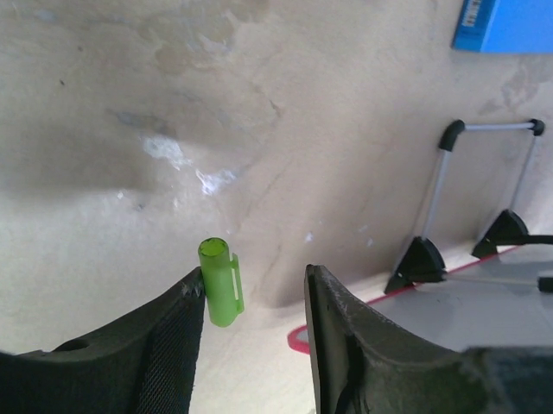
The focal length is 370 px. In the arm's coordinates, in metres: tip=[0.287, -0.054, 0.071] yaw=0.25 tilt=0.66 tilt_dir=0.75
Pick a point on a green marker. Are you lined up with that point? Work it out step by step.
Green marker: pixel (219, 267)
Going straight down, the gripper lands at: (199, 209)
Gap right in the image ~ -0.019 m (measured in the arm's xy plane; from this camera angle, the point appears right of the landing spot)
Gap up in the image ~ 0.012 m (measured in the arm's xy plane; from this camera angle, the point appears below the landing spot)
Image right, in the arm's axes = (cos(yaw), sin(yaw)) = (cos(0.25), sin(0.25)) = (0.969, 0.247)
Image up, in the arm's axes = (-sin(yaw), cos(yaw)) = (-0.247, 0.969)
Move = gap right * image right + gap up * image up = -0.019 * (0.969, 0.247) + 0.012 * (-0.247, 0.969) = (-0.021, 0.007) m
Goal = tip + move = (0.287, -0.054) + (-0.021, 0.007) = (0.266, -0.047) m
Distance to move = sqrt((-0.021)**2 + 0.007**2) = 0.022 m
Lined up (within 0.02 m)? 0.022 >= 0.02, so no
